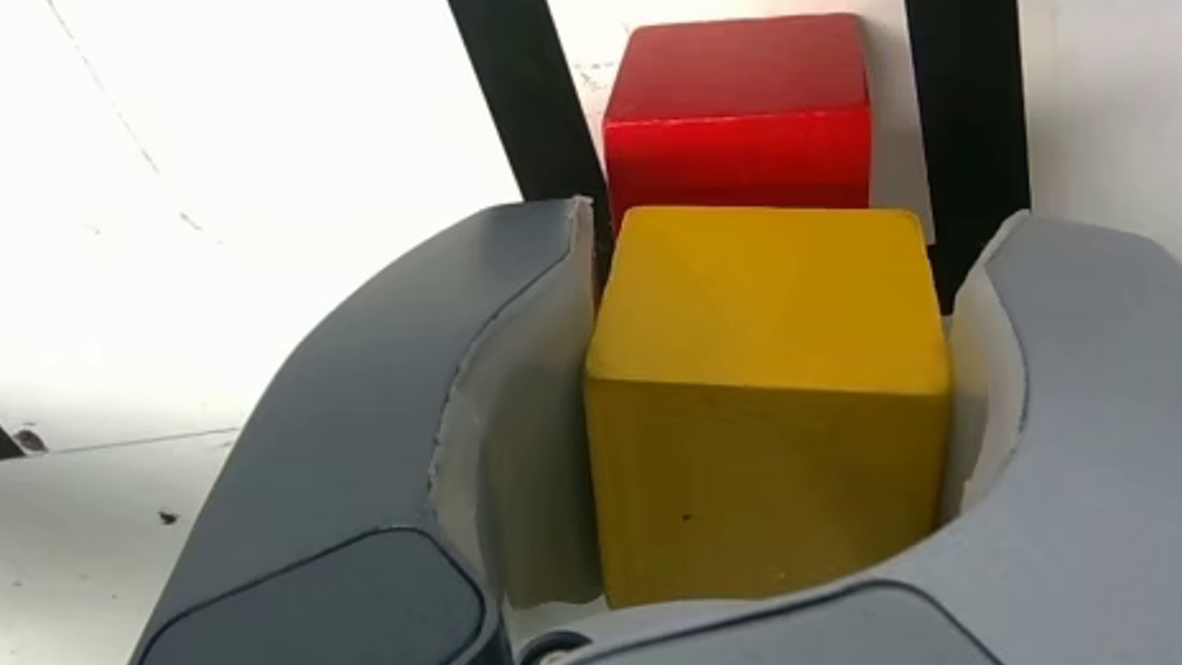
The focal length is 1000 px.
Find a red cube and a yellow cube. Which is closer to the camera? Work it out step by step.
Red cube: pixel (734, 118), depth ≈ 14.5 cm
Yellow cube: pixel (773, 401), depth ≈ 10.3 cm
Compare the depths: 10.3 < 14.5
Closer to the camera: yellow cube
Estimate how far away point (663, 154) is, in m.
0.149
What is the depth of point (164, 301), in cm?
23.7
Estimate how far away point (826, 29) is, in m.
0.169
